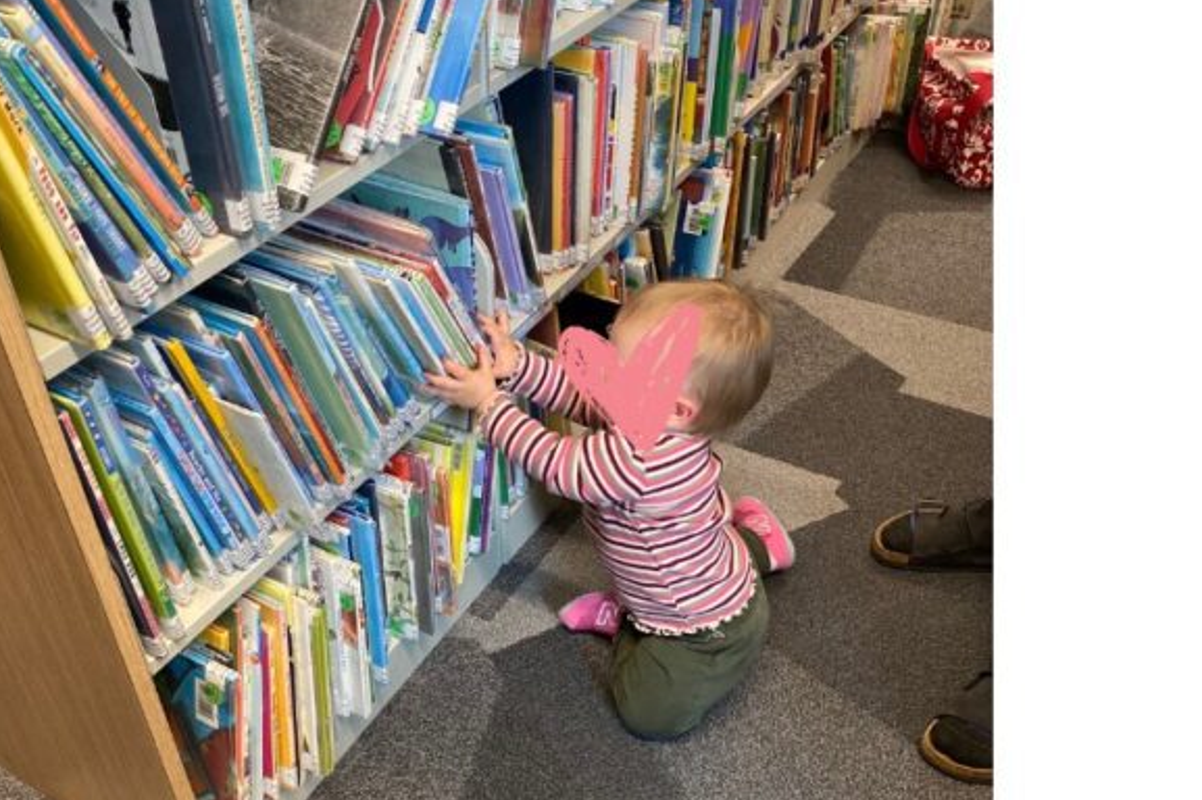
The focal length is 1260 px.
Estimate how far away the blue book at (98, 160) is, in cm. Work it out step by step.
Endpoints: (11, 57), (186, 274)
Actual span ≈ 23.2 cm
Span in pixels = √((186 − 11)² + (274 − 57)²) = 279 px
Distance from the camera = focal length × actual span ÷ span in pixels = 1260 × 23.2 ÷ 279 = 104.8 cm
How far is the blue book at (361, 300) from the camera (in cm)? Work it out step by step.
Endpoints: (290, 239), (422, 378)
Actual span ≈ 21.6 cm
Span in pixels = √((422 − 290)² + (378 − 239)²) = 192 px
Distance from the camera = focal length × actual span ÷ span in pixels = 1260 × 21.6 ÷ 192 = 141.8 cm
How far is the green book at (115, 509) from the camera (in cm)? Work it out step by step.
Endpoints: (64, 395), (171, 619)
Actual span ≈ 24.3 cm
Span in pixels = √((171 − 64)² + (619 − 395)²) = 248 px
Distance from the camera = focal length × actual span ÷ span in pixels = 1260 × 24.3 ÷ 248 = 123.5 cm
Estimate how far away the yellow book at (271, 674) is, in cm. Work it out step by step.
Endpoints: (262, 578), (288, 789)
Actual span ≈ 24.8 cm
Span in pixels = √((288 − 262)² + (789 − 578)²) = 213 px
Distance from the camera = focal length × actual span ÷ span in pixels = 1260 × 24.8 ÷ 213 = 146.7 cm
